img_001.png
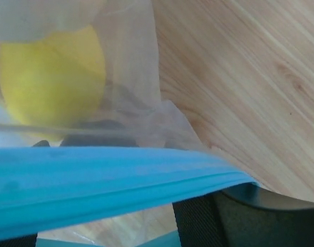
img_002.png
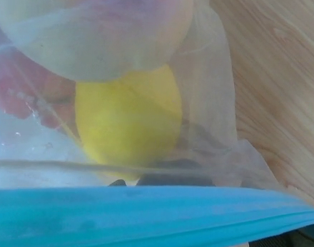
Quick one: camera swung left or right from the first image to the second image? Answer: left
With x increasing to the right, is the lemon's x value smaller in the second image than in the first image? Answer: no
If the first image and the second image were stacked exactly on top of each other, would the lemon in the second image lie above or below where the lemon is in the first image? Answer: below
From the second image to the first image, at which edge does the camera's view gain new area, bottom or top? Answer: bottom
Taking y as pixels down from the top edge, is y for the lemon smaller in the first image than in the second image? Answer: yes
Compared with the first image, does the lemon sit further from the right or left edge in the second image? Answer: left
